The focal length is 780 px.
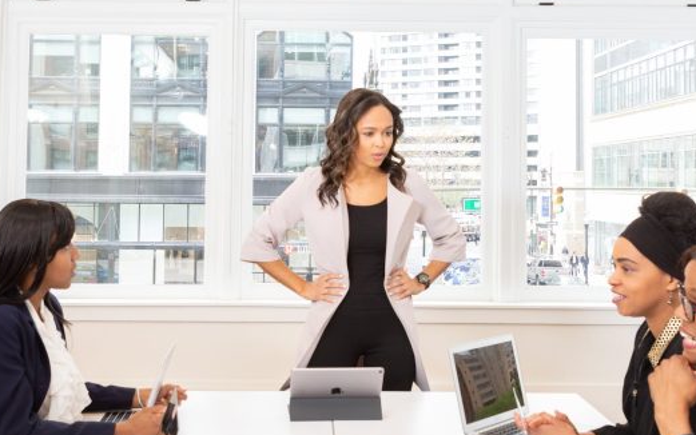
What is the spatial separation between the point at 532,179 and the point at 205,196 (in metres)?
1.67

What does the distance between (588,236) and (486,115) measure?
82 cm

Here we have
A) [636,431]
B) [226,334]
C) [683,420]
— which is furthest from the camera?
[226,334]

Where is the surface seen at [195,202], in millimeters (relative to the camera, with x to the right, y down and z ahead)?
(-771, -77, 3960)

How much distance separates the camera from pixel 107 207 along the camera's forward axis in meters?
3.96

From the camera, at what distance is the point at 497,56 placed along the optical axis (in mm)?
4044

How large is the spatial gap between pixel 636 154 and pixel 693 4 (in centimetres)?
80

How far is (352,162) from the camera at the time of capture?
2952 millimetres

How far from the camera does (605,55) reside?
13.5 ft

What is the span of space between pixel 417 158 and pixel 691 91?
4.79 feet

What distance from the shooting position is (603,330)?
3.88 m

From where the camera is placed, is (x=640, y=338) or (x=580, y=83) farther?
(x=580, y=83)

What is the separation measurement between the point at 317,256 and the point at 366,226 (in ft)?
0.70

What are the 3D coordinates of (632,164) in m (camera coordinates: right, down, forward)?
(1.46, -0.27, 4.09)

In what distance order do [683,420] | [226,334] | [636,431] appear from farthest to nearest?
[226,334]
[636,431]
[683,420]

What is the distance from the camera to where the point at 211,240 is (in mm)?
3943

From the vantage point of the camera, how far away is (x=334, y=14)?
3987 millimetres

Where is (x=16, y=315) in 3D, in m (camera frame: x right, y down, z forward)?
(-0.78, 0.23, 1.83)

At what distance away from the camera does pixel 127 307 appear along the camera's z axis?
3.78m

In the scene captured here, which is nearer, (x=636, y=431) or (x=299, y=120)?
(x=636, y=431)

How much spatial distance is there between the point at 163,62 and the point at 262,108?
1.80 feet

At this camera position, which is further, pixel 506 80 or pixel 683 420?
pixel 506 80

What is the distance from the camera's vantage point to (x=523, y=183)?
4.01 m
